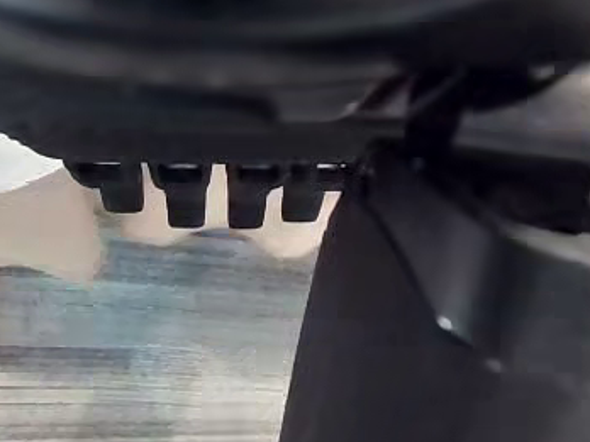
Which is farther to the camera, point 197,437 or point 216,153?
point 197,437

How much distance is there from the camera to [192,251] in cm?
64.6

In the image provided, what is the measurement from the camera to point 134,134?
2.73 inches

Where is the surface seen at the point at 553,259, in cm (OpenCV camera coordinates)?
(2.3, 0.4, 4.8)

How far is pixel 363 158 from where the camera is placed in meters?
0.067

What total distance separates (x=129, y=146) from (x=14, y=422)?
1.894ft

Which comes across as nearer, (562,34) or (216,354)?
(562,34)

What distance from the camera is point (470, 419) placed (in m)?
0.051

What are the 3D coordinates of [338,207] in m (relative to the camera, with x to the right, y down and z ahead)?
(0.006, -0.002, 0.070)

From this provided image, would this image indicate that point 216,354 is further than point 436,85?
Yes

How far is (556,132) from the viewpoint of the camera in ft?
0.174

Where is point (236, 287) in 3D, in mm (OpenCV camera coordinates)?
(-78, 88, 659)

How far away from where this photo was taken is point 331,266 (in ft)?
0.218

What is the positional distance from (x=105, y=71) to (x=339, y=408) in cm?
4.7

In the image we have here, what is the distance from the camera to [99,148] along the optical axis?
7.6 cm

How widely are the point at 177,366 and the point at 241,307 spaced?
0.113 metres

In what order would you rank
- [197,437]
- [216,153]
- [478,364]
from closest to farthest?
[478,364]
[216,153]
[197,437]

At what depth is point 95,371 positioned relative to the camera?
22.21 inches

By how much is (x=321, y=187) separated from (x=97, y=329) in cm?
54.0

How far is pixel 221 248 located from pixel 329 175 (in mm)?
569

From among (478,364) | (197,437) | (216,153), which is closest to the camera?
(478,364)

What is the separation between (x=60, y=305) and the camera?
56.3 centimetres

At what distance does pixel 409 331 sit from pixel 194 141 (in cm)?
4.0
